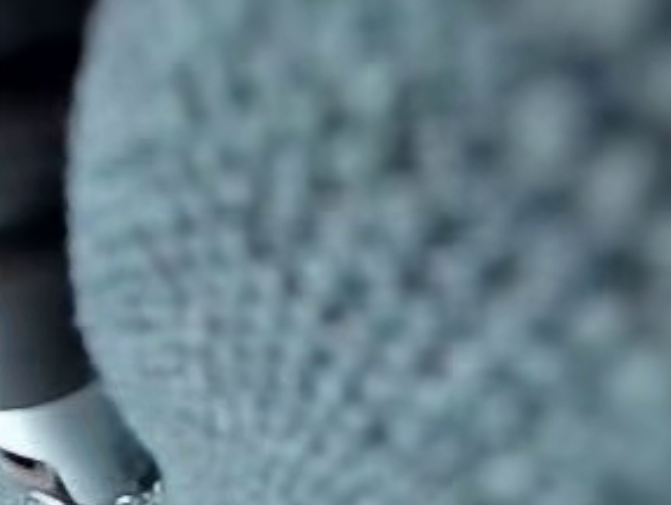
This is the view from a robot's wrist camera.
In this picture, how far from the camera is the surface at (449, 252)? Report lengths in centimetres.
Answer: 4.4 cm
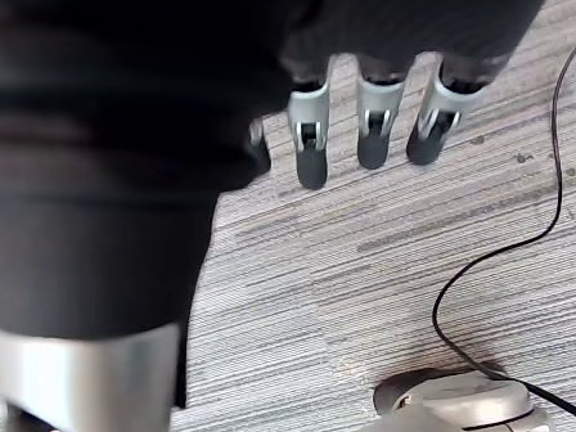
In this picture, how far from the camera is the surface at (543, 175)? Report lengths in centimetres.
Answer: 53.3 cm
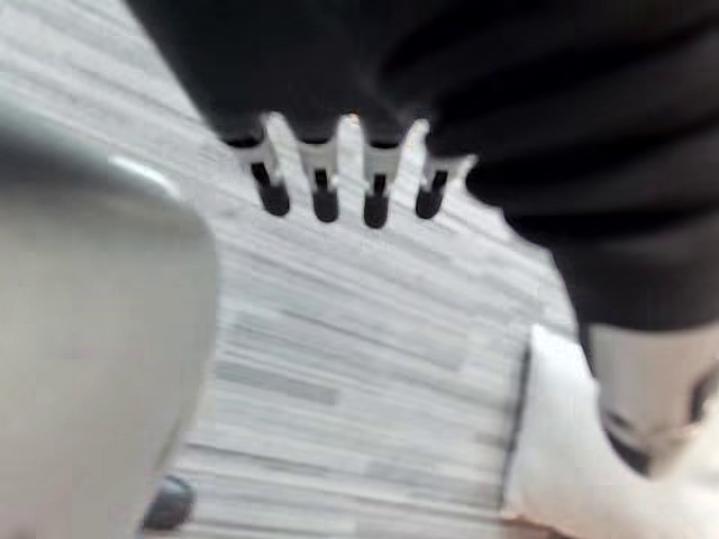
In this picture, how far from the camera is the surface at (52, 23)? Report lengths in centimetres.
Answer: 52.5 cm
